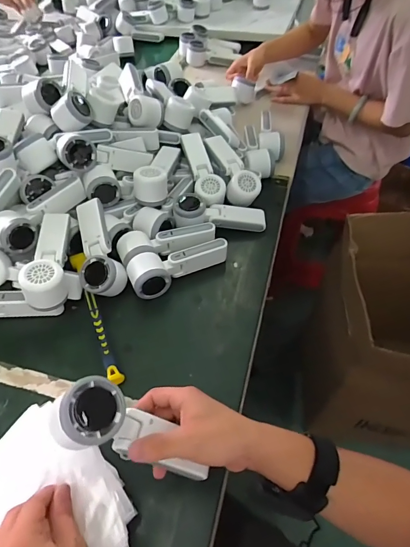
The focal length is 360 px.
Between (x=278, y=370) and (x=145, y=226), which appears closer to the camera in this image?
(x=145, y=226)

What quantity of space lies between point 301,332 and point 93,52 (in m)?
1.118

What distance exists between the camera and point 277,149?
0.745 m

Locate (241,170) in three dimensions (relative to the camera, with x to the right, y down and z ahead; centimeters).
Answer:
(6.8, -19.2, 68.0)

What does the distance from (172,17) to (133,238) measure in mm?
1016

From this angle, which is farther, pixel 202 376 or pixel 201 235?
pixel 201 235

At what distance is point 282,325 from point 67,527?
114.7cm

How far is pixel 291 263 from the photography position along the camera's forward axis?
130.5cm

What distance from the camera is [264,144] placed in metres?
0.754

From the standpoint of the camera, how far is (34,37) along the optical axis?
116.1cm

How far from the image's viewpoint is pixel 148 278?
0.549 meters

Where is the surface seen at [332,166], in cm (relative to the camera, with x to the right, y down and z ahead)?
(34.2, -28.7, 97.0)

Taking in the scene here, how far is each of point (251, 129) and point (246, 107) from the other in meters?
0.218

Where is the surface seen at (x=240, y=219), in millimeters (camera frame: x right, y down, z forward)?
(65, -97, 655)

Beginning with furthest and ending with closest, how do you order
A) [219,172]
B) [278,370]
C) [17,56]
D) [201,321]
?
[278,370] → [17,56] → [219,172] → [201,321]

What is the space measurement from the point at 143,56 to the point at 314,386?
130.3 cm

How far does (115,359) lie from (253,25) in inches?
50.64

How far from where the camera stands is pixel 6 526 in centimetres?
30.9

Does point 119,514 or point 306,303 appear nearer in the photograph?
point 119,514

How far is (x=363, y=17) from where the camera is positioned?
2.518ft

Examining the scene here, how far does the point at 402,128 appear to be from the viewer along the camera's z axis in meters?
0.834

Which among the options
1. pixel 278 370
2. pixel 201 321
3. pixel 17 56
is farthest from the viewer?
pixel 278 370

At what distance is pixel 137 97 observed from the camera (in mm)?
714
